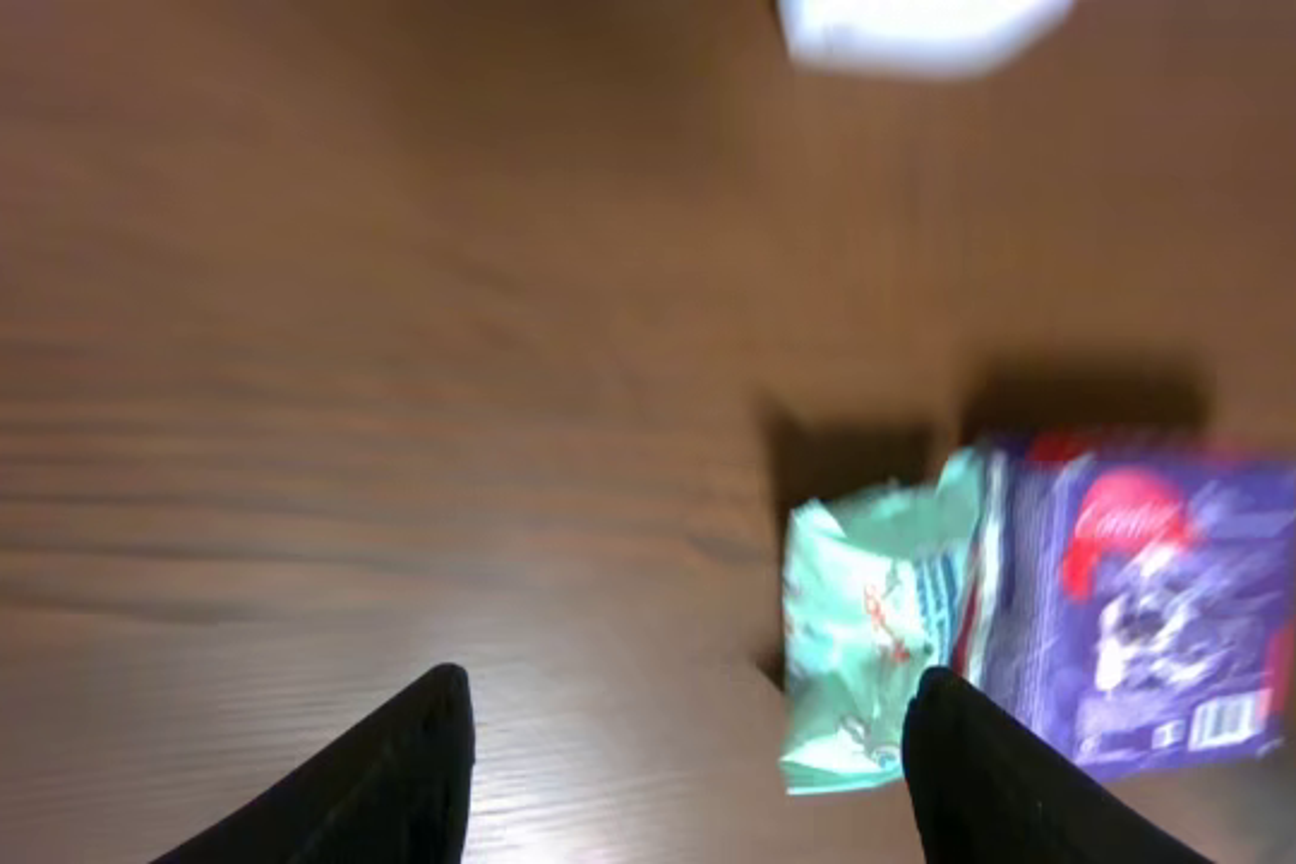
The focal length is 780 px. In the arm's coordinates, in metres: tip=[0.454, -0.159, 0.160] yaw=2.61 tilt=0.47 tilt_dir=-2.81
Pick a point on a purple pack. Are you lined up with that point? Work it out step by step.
Purple pack: pixel (1129, 656)
Where the gripper would land: (516, 482)
Offset right in the picture ~ 0.198 m
Offset up in the picture ~ -0.058 m
Picture right, in the arm's axes = (cos(yaw), sin(yaw)) = (cos(2.61), sin(2.61)) = (-0.862, 0.507)
Picture up, in the arm's axes = (-sin(yaw), cos(yaw)) = (-0.507, -0.862)
Move = offset right * picture right + offset up * picture up = 0.198 * (-0.862, 0.507) + (-0.058) * (-0.507, -0.862) = (-0.141, 0.150) m
New position = tip + move = (0.454, -0.159) + (-0.141, 0.150) = (0.313, -0.009) m
Distance to move = sqrt((-0.141)**2 + 0.150**2) = 0.206 m
Lined up (within 0.02 m)? 0.206 >= 0.02, so no
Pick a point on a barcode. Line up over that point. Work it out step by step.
Barcode: pixel (1225, 718)
Where the gripper would land: (516, 482)
Offset right in the picture ~ 0.251 m
Offset up in the picture ~ -0.090 m
Picture right, in the arm's axes = (cos(yaw), sin(yaw)) = (cos(2.61), sin(2.61)) = (-0.862, 0.507)
Picture up, in the arm's axes = (-sin(yaw), cos(yaw)) = (-0.507, -0.862)
Move = offset right * picture right + offset up * picture up = 0.251 * (-0.862, 0.507) + (-0.090) * (-0.507, -0.862) = (-0.171, 0.205) m
New position = tip + move = (0.454, -0.159) + (-0.171, 0.205) = (0.283, 0.046) m
Distance to move = sqrt((-0.171)**2 + 0.205**2) = 0.267 m
Lined up before the move (within 0.02 m)? 0.267 >= 0.02, so no
